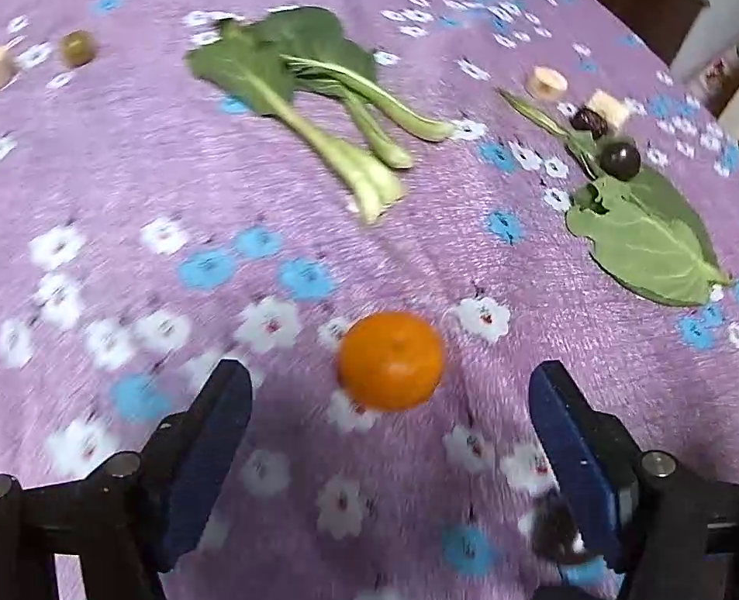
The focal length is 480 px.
### Of the purple flowered cloth @ x=160, y=184 and the orange mandarin @ x=391, y=360, which lies nearer to the camera?
the orange mandarin

### What distance is point x=272, y=298 from the camera at? No need to be exact.
~190mm

### Estimate how far from the lens point x=524, y=546 is. No need to be exact.
~152mm

### What's the distance to point x=381, y=539 from the camera position? No need to be exact.
~148mm

### farther from camera: point x=706, y=191 than point x=426, y=375? Answer yes or no.
yes

